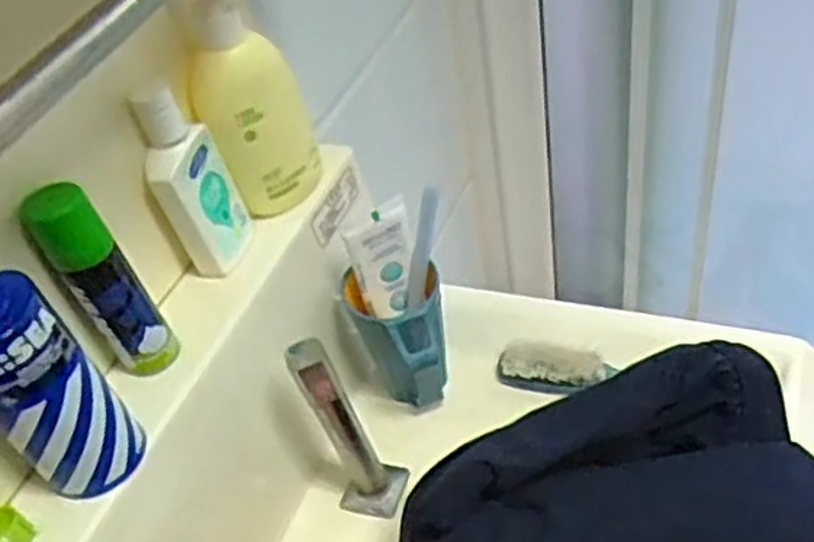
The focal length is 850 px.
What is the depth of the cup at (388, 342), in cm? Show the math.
Opposite edges: (430, 261), (429, 408)
Real span: about 11.4 cm
Apparent span = sqrt((430 - 429)^2 + (408 - 261)^2) = 147 px
Depth = focal length * real span / apparent span = 850 * 11.4 / 147 = 65.9 cm
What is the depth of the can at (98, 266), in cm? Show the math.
Opposite edges: (39, 188), (158, 373)
Real span: about 12.5 cm
Apparent span = sqrt((158 - 39)^2 + (373 - 188)^2) = 220 px
Depth = focal length * real span / apparent span = 850 * 12.5 / 220 = 48.3 cm
